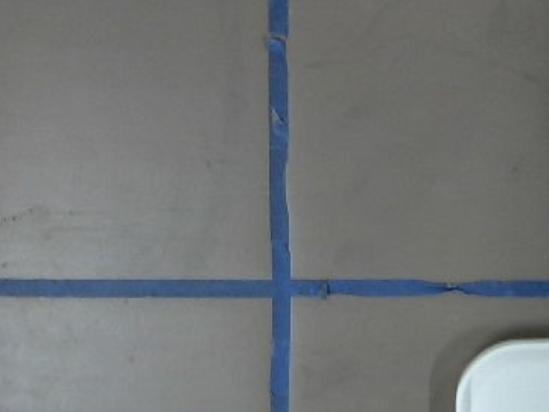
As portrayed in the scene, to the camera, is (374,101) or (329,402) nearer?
(374,101)

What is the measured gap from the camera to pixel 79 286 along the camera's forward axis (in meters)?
0.394

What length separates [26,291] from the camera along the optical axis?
1.303 feet

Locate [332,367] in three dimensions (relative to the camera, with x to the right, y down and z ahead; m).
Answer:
(0.032, 0.089, 0.391)

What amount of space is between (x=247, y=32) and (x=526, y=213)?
0.572 feet

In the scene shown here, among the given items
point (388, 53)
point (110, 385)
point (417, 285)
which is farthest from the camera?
point (110, 385)

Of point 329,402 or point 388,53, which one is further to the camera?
point 329,402

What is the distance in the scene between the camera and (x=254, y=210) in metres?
0.376

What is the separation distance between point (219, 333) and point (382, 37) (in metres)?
0.181

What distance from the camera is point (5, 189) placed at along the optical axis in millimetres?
386

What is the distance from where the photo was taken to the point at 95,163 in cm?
37.9

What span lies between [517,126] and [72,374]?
0.904 ft

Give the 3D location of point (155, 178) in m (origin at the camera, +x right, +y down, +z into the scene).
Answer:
(-0.061, -0.015, 0.377)

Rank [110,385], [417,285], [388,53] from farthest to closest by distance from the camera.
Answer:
[110,385] → [417,285] → [388,53]

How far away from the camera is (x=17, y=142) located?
1.247ft

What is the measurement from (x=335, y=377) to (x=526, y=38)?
0.686 feet

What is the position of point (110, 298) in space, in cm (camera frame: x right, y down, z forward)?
(-8.7, 4.9, 39.4)

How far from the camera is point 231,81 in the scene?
363 mm

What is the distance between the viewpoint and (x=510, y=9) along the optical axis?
34.1 centimetres

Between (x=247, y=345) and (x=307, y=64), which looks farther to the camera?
(x=247, y=345)

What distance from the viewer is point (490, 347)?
0.380m

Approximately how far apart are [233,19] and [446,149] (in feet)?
0.420
